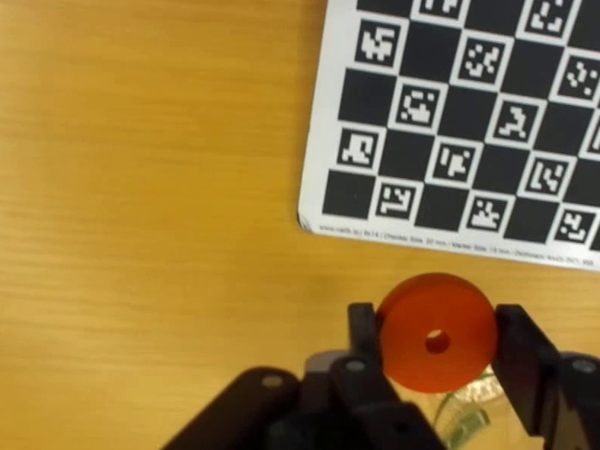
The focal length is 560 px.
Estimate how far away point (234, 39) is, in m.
0.21
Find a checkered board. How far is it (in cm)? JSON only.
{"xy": [497, 87], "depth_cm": 21.5}
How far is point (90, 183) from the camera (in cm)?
23.4
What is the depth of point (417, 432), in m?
0.10
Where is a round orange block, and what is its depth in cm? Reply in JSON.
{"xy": [436, 318], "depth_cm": 16.0}
